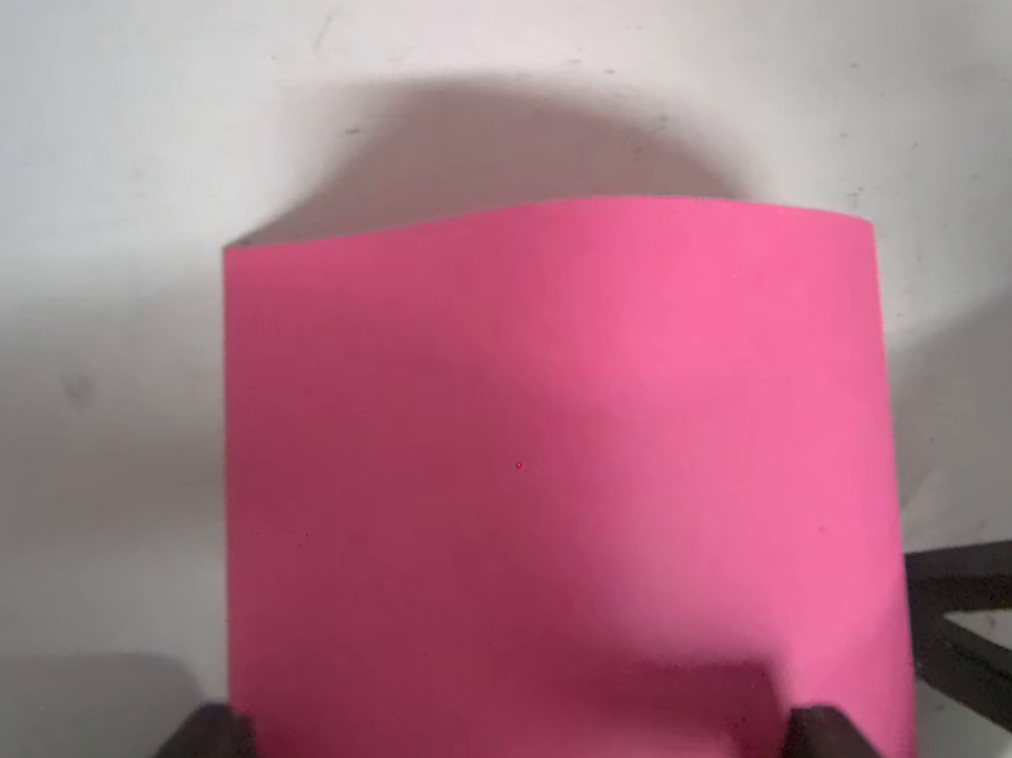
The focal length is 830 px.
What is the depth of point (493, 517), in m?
0.086
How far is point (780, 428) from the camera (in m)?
0.095
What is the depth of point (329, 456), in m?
0.093
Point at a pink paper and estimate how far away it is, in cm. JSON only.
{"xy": [570, 552], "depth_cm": 8.5}
